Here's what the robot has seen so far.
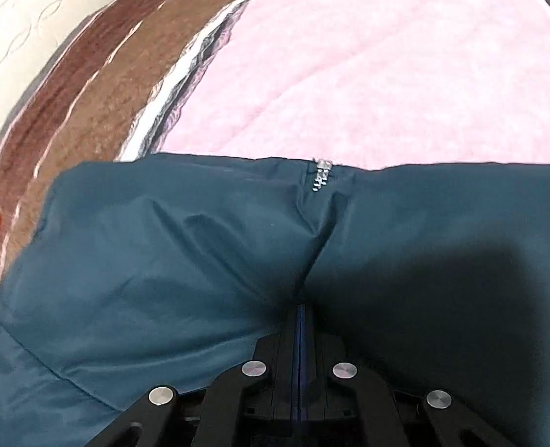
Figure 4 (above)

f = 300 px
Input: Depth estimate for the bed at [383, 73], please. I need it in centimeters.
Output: Somewhere near 18.4cm.
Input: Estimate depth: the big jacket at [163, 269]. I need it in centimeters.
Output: It's about 14.9cm away.
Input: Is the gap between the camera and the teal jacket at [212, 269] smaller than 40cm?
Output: yep
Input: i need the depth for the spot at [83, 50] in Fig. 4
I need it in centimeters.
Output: The camera is 55.7cm from the spot at [83, 50] in Fig. 4.
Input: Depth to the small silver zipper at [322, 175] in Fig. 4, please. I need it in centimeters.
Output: The small silver zipper at [322, 175] in Fig. 4 sits about 15.7cm away.
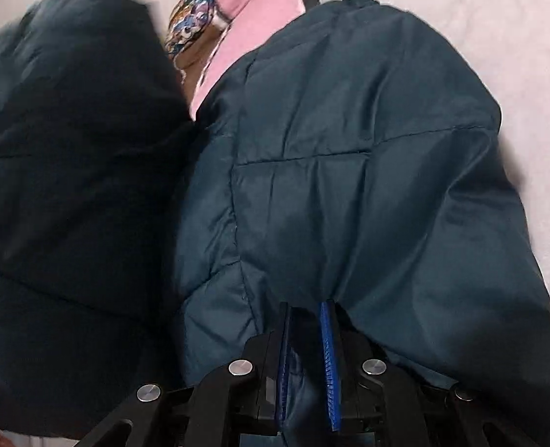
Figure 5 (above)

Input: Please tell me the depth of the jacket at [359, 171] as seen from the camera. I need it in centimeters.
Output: Its depth is about 10.6cm.
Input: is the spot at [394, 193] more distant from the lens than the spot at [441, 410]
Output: yep
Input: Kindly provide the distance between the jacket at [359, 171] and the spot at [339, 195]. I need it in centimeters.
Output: About 1.2cm, straight-line.
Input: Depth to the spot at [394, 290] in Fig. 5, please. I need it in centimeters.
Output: 9.4cm from the camera.
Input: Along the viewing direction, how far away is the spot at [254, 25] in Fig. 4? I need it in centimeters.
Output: It's roughly 28.1cm from the lens.
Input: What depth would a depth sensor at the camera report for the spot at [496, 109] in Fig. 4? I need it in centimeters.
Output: It's about 14.2cm away.
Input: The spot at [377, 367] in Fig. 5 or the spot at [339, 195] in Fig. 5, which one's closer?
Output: The spot at [377, 367] in Fig. 5 is closer to the camera.
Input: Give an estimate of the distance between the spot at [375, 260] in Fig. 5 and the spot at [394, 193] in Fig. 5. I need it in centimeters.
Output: Looks like 2.4cm.
